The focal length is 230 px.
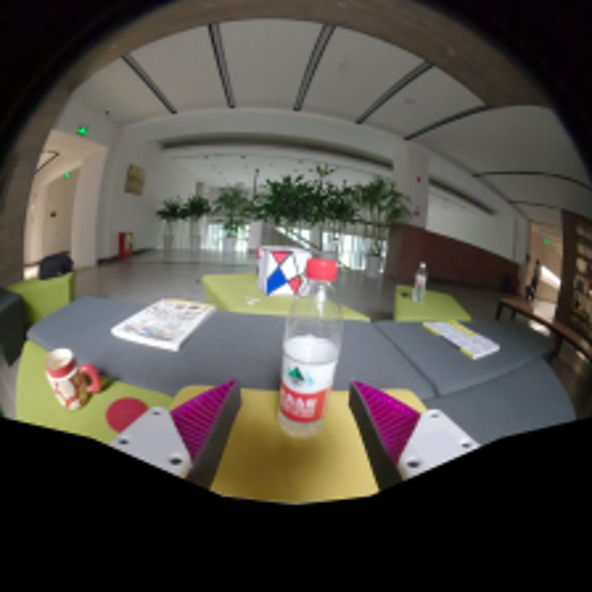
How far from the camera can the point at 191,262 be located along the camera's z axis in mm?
4238

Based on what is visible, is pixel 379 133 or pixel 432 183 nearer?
pixel 379 133

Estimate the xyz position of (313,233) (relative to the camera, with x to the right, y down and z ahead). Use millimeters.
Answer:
(431, -1583, 5814)

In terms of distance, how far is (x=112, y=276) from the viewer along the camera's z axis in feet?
9.17

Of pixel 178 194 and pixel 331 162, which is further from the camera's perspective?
pixel 178 194

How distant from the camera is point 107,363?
378mm

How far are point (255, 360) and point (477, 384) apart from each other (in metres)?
0.60

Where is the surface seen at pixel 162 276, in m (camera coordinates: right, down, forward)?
(-2.032, -0.291, 3.085)

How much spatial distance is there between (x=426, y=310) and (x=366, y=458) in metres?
1.08

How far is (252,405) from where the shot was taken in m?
0.33

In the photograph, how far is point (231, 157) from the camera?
5.89 meters

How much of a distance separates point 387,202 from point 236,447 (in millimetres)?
4523

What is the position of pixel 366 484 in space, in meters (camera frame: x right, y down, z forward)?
(0.084, 0.229, 0.195)

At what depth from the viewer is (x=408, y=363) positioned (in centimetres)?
57.6

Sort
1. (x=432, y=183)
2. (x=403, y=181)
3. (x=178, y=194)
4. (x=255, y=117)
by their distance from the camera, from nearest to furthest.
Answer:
(x=255, y=117) < (x=403, y=181) < (x=432, y=183) < (x=178, y=194)

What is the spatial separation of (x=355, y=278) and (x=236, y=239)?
328.3cm

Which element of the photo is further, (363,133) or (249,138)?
(249,138)

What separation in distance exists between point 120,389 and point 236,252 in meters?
5.99

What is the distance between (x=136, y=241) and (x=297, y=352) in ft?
19.64

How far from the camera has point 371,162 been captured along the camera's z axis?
5115 millimetres

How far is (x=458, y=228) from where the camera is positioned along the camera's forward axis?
23.364 feet

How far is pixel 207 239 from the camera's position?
6.48m

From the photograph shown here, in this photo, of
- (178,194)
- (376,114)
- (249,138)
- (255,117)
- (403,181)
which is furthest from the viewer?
(178,194)
